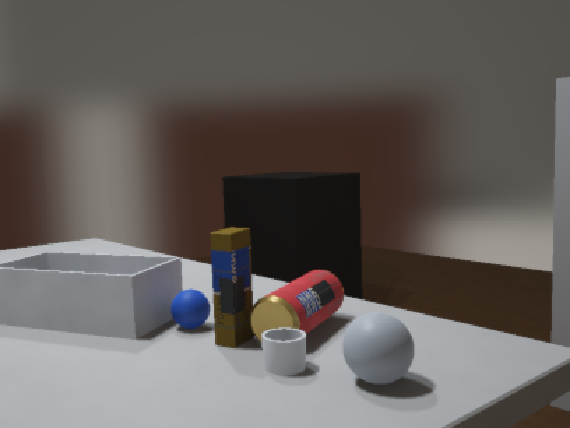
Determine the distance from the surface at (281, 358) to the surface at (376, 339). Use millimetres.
87

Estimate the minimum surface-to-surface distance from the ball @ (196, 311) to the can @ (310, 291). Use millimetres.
67

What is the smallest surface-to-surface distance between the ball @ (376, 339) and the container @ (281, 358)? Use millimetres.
35

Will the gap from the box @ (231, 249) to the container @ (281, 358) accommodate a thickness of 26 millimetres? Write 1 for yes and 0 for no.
1

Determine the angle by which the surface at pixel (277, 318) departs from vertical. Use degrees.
0

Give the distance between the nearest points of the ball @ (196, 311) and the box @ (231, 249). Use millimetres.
35

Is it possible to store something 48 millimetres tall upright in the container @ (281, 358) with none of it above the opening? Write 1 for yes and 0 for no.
0

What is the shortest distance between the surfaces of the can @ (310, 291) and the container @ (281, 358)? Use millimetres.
16

